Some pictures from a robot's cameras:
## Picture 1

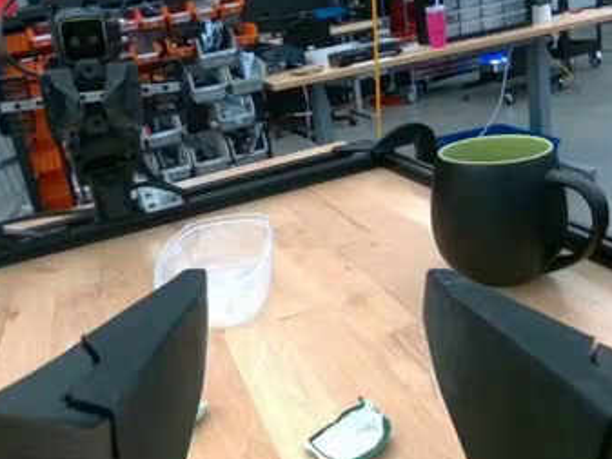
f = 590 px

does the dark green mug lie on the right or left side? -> Right.
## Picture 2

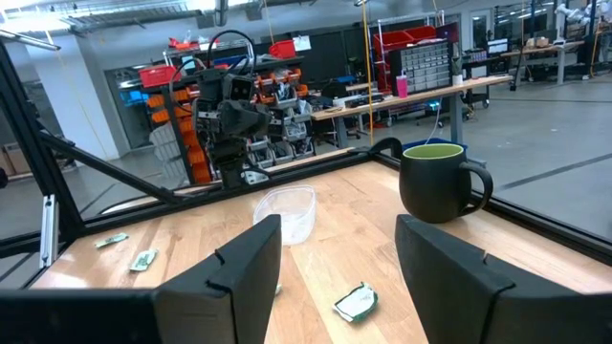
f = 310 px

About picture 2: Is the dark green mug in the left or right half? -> Right.
